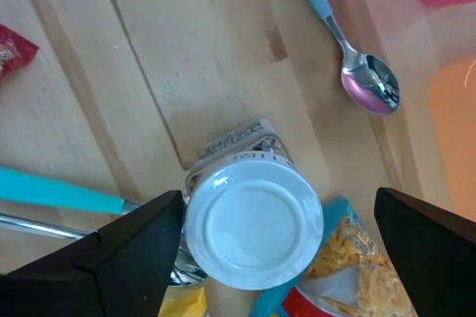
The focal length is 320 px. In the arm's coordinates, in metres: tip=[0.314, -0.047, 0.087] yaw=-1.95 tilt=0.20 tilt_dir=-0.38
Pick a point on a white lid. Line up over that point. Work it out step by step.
White lid: pixel (253, 222)
Where the gripper would land: (286, 207)
Gap right in the picture ≈ -0.011 m
Gap up in the picture ≈ -0.002 m
Picture right, in the arm's axes = (cos(yaw), sin(yaw)) = (cos(-1.95), sin(-1.95)) = (-0.370, -0.929)
Picture up, in the arm's axes = (-sin(yaw), cos(yaw)) = (0.929, -0.370)
Move = gap right * picture right + gap up * picture up = -0.011 * (-0.370, -0.929) + (-0.002) * (0.929, -0.370) = (0.002, 0.011) m
New position = tip + move = (0.314, -0.047) + (0.002, 0.011) = (0.316, -0.036) m
Distance to move = sqrt(0.002^2 + 0.011^2) = 0.011 m
Already lined up (within 0.02 m)? 0.011 < 0.02, so yes
